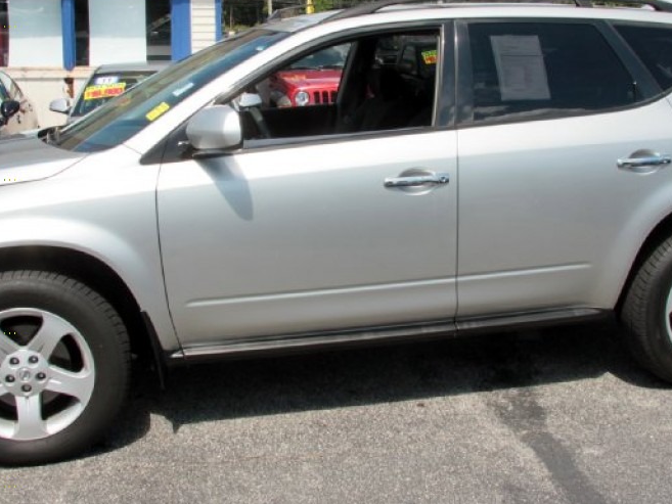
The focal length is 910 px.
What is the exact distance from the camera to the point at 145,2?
14.7 m

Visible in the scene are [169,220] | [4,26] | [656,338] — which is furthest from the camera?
[4,26]

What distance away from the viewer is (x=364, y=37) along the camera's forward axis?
3.96m

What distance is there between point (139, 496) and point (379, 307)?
124cm

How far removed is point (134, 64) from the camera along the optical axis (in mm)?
9868

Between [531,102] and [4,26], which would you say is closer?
[531,102]

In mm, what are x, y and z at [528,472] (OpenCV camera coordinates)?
(745, 855, 3574)

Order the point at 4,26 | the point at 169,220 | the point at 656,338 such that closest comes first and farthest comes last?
the point at 169,220 → the point at 656,338 → the point at 4,26

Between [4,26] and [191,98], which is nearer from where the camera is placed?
[191,98]

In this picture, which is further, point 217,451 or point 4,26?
point 4,26

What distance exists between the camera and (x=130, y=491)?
3.44 m

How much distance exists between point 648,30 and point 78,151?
2680mm

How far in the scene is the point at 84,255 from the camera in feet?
11.8

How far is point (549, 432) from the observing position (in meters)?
3.93

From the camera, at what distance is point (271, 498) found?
3384 millimetres

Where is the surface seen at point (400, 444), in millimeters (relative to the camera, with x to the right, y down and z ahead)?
(267, 798, 3821)

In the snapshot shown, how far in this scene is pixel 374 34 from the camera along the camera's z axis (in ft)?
13.0

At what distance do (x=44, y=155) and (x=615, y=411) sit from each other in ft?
8.99

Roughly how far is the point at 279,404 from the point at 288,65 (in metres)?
1.55

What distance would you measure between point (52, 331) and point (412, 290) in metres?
1.48

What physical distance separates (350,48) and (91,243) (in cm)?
210

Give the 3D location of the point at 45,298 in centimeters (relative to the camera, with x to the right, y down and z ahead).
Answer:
(-112, 18, 349)

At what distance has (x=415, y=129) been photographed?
3.85 metres
